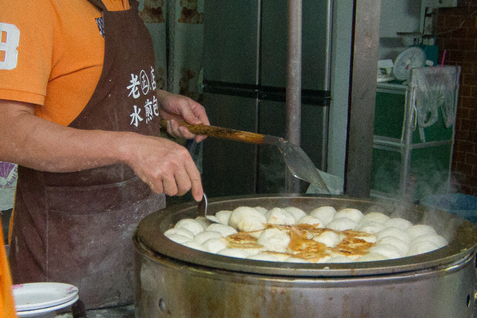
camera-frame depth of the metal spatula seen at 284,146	1.65 metres
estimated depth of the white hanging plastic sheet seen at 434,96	3.94 metres
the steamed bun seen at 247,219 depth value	1.62 metres
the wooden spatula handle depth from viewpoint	1.70 metres
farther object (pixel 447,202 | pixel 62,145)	pixel 447,202
